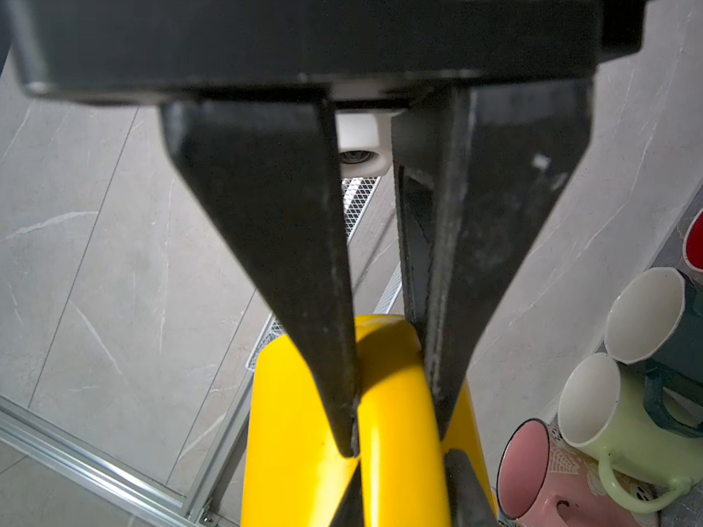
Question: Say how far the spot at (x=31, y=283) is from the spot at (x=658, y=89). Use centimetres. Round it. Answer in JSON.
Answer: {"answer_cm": 97}

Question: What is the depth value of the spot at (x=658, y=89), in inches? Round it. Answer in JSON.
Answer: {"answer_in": 19}

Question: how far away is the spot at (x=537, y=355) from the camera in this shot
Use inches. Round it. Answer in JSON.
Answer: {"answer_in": 22}

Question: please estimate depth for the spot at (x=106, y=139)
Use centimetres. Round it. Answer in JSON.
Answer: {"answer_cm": 64}

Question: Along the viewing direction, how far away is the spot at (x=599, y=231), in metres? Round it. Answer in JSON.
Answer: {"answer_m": 0.52}

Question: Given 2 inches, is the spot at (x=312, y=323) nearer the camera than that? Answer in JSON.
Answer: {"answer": false}

